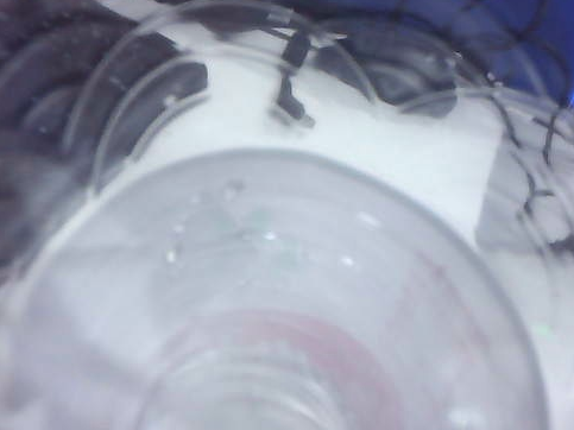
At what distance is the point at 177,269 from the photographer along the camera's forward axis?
0.233 meters

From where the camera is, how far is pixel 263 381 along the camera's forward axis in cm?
20.5

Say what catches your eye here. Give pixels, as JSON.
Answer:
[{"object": "bottle", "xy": [277, 339]}]

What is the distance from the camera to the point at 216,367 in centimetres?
20.6

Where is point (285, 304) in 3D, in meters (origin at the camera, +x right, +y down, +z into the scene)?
(-0.001, 0.039, 0.232)

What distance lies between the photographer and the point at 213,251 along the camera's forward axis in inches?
9.54

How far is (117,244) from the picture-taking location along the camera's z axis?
0.237 metres

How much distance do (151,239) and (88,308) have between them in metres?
0.041

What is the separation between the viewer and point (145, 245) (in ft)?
0.781

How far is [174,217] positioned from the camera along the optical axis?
0.822 ft

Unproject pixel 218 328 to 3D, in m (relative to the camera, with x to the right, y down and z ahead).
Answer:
(-0.028, 0.046, 0.219)

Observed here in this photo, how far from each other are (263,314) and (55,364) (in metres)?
0.080

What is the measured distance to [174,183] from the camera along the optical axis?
0.875 feet
